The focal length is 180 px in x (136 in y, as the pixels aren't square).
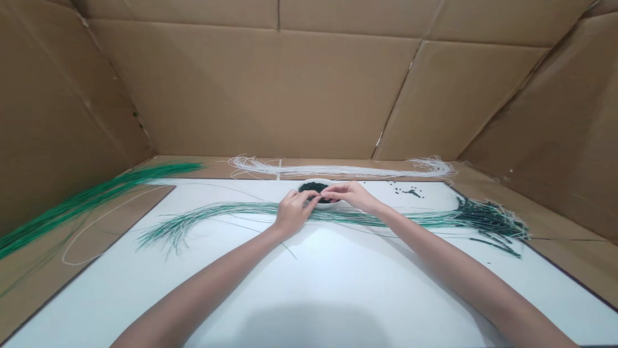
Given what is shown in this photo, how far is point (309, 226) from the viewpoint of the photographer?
0.360m

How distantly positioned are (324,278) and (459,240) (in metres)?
0.296

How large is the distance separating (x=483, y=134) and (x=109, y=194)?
1.122 meters

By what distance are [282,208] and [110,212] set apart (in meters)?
0.373

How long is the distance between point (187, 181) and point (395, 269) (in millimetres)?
538

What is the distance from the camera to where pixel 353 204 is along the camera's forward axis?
0.329m

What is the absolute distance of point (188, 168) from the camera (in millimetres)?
528

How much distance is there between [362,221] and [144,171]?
614mm

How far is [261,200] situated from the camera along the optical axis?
1.401ft

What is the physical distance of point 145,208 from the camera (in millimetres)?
371

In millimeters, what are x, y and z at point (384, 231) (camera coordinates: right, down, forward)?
(154, 157, 368)

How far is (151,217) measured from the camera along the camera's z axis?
347 millimetres

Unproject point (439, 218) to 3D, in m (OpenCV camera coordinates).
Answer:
(0.288, 0.131, 0.405)

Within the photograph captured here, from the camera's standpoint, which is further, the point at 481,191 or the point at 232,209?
the point at 481,191

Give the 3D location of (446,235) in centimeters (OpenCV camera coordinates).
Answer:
(28.5, 17.0, 37.9)

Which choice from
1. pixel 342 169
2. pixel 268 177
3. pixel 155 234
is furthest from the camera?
pixel 342 169

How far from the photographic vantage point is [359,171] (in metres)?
0.583

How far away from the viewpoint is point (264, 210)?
38.8 cm

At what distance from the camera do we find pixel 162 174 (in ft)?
1.586

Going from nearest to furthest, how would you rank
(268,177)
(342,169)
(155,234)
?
(155,234) → (268,177) → (342,169)

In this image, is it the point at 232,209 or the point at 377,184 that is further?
the point at 377,184

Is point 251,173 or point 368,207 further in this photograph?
point 251,173

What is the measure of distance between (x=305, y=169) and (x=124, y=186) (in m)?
0.485
